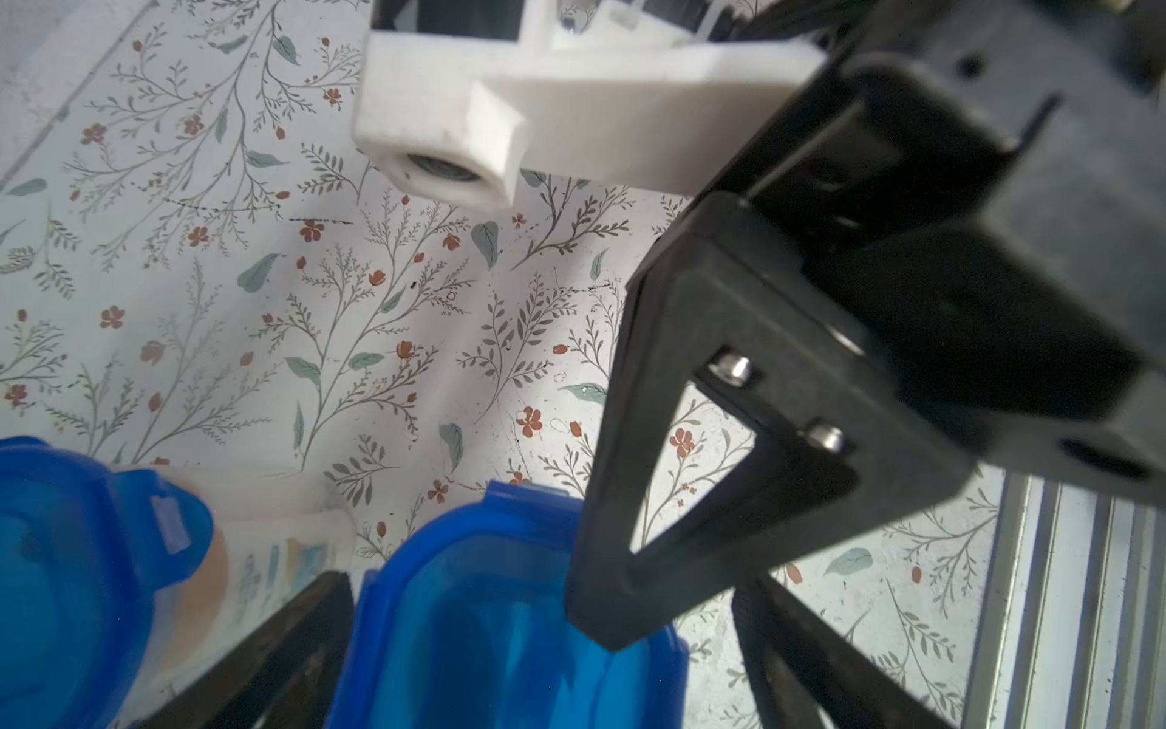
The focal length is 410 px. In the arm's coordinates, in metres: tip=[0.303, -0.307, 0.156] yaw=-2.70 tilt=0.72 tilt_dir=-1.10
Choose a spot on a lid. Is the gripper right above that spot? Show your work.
Lid: at (103, 535)
Where the gripper would land: (561, 519)
Gap right in the picture ≈ -0.124 m
Gap up in the picture ≈ 0.010 m (as if seen from straight overhead; perspective puts the point's pixel below the landing spot)
Picture right, in the arm's axes = (cos(yaw), sin(yaw)) = (cos(-2.70), sin(-2.70)) = (-0.904, -0.427)
Picture up, in the arm's axes = (-sin(yaw), cos(yaw)) = (0.427, -0.904)
Move = gap right × picture right + gap up × picture up = -0.124 × (-0.904, -0.427) + 0.010 × (0.427, -0.904) = (0.116, 0.044) m
Goal = tip + move = (0.303, -0.307) + (0.116, 0.044) = (0.419, -0.263) m
Length of the move = √(0.116² + 0.044²) = 0.124 m
Lined up (within 0.02 m)? 0.124 ≥ 0.02, so no
